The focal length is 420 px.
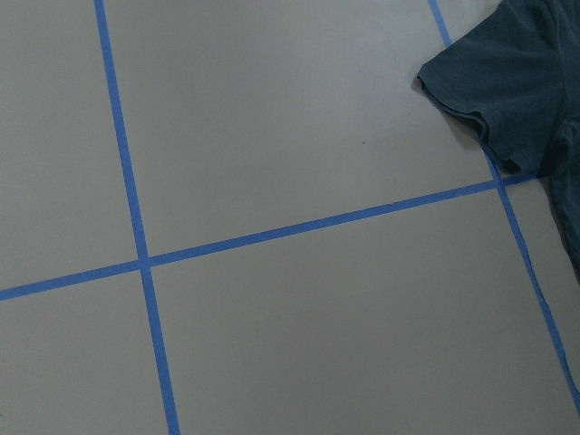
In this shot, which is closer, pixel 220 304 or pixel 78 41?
pixel 220 304

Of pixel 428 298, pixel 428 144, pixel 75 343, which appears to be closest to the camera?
pixel 75 343

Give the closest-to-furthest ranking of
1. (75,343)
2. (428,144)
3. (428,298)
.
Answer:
1. (75,343)
2. (428,298)
3. (428,144)

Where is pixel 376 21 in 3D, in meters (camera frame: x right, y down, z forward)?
(0.106, -0.245, 0.519)

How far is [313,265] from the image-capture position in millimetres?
442

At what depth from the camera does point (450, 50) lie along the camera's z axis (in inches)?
20.24

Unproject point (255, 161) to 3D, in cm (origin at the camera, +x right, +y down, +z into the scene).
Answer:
(-3.9, -6.4, 46.1)

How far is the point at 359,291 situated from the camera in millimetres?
441

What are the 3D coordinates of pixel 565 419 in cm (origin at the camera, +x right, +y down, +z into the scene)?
(28.7, 20.7, 43.5)

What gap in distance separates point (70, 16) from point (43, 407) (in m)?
0.414

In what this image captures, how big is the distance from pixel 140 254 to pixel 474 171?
38.0 cm

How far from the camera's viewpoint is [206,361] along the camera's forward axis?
0.410 m

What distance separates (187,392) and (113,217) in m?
0.188

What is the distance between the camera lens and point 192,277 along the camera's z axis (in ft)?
1.398

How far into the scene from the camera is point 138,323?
41.1cm

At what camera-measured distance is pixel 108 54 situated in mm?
471

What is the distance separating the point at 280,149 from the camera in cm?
46.8

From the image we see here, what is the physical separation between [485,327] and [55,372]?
16.96 inches

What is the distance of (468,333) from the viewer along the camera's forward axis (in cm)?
44.4

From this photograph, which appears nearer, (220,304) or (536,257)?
(220,304)

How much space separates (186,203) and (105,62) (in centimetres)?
18.8

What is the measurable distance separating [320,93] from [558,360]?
1.283 feet

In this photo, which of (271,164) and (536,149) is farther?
(536,149)
